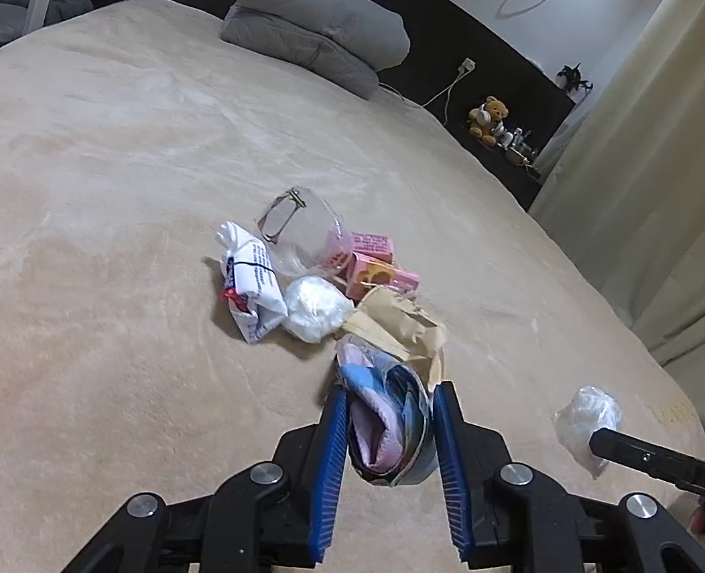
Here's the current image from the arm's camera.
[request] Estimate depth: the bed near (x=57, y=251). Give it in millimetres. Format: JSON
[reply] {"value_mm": 227}
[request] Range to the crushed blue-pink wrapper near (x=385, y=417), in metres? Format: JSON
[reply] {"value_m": 0.110}
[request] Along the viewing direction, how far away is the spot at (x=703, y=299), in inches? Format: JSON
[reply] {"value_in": 40.8}
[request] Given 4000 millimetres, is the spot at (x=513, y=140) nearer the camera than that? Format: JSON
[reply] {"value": true}
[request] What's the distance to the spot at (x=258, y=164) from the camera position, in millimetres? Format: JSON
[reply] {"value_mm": 490}
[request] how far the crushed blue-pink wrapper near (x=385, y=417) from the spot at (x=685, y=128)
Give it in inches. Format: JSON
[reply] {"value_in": 80.4}
